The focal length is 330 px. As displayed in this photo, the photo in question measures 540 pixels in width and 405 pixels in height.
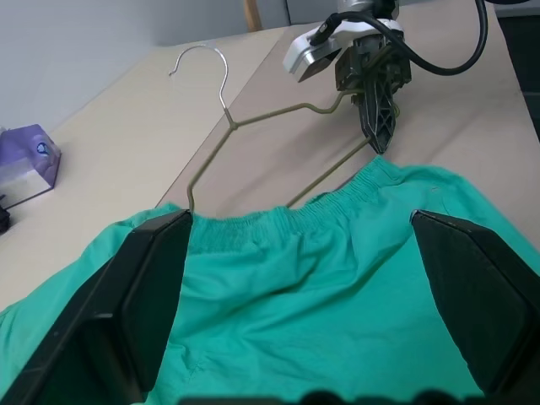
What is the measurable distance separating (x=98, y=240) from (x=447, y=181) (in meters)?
0.325

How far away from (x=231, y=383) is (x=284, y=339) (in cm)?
4.4

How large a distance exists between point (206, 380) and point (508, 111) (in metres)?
0.378

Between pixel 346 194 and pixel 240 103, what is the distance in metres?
0.285

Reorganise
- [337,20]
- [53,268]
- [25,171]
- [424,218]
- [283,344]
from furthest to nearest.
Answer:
[25,171], [53,268], [337,20], [283,344], [424,218]

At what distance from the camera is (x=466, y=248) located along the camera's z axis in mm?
76

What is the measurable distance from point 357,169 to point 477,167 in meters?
0.106

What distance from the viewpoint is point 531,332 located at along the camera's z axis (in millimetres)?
59

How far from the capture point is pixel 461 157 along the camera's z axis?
30.6 centimetres

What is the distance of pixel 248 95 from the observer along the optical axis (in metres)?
0.521

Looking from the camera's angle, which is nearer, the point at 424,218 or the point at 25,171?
the point at 424,218

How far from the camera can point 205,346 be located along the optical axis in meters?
0.232

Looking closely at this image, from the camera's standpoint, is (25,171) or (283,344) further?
(25,171)

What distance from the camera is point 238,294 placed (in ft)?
0.824

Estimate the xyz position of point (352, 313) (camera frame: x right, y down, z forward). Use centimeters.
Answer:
(5.8, 7.5, 22.6)

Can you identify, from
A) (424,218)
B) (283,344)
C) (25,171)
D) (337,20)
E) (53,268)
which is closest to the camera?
(424,218)

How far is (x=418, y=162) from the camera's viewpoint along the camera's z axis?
315mm

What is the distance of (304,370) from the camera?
0.676 ft

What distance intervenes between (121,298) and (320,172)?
11.66 inches

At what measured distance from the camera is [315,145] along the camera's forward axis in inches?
14.78

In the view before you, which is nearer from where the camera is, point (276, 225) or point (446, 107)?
point (276, 225)

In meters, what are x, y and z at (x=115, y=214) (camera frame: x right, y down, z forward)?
(-0.182, 0.012, 0.393)

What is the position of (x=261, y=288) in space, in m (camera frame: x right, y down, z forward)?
(-0.005, 0.065, 0.253)
